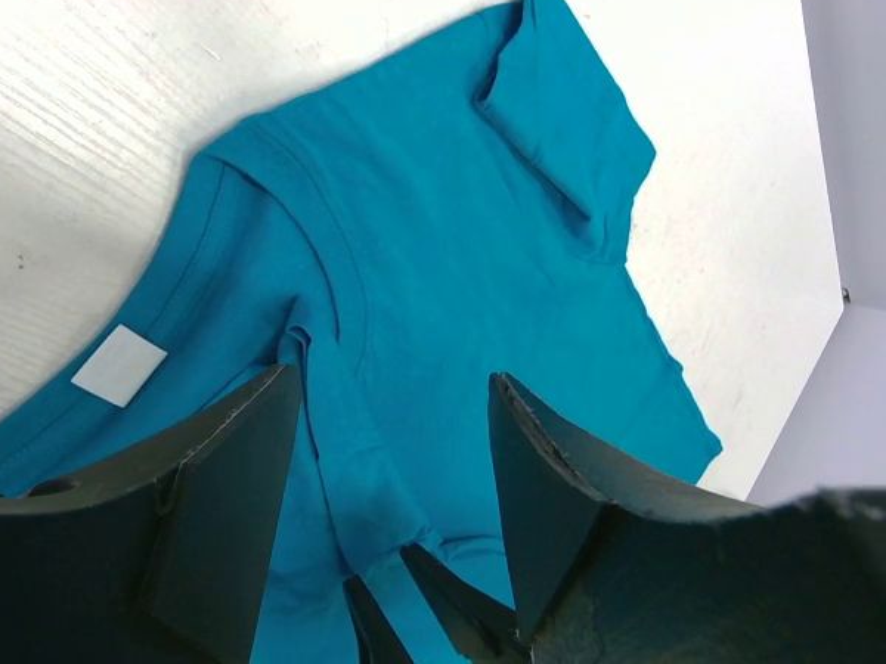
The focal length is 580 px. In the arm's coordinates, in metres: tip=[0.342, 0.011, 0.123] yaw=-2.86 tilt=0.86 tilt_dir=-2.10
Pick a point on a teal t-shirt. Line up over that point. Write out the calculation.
Teal t-shirt: pixel (408, 232)
Where the gripper would land: (225, 289)
Error right in the image ≈ 0.093 m
Error up in the image ≈ 0.011 m
Image right, in the arm's axes = (cos(yaw), sin(yaw)) = (cos(-2.86), sin(-2.86)) = (-0.961, -0.278)
Image up, in the arm's axes = (-sin(yaw), cos(yaw)) = (0.278, -0.961)
Move = error right × image right + error up × image up = 0.093 × (-0.961, -0.278) + 0.011 × (0.278, -0.961) = (-0.086, -0.036) m
Goal = tip + move = (0.342, 0.011) + (-0.086, -0.036) = (0.256, -0.025) m
Distance to move = √((-0.086)² + (-0.036)²) = 0.093 m
Lined up to begin with (within 0.02 m)? 0.093 ≥ 0.02, so no
